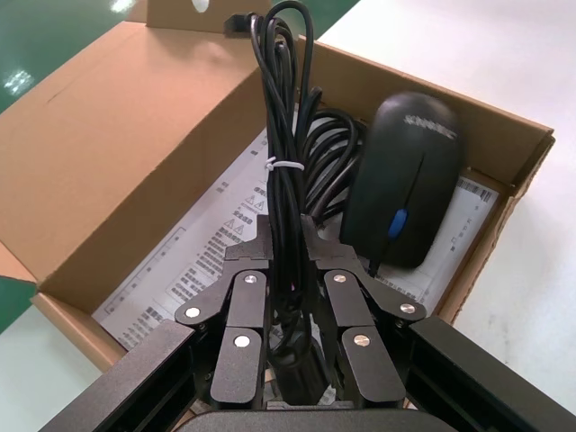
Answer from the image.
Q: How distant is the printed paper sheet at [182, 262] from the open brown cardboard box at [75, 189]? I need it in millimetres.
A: 86 millimetres.
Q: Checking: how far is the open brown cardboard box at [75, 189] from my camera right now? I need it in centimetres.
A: 24.9 centimetres.
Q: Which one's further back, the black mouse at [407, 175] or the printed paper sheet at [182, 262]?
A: The printed paper sheet.
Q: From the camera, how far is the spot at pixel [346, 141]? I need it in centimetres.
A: 27.7 centimetres.
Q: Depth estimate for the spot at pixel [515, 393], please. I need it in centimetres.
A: 8.2 centimetres.
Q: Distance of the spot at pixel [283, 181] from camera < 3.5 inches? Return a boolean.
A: False
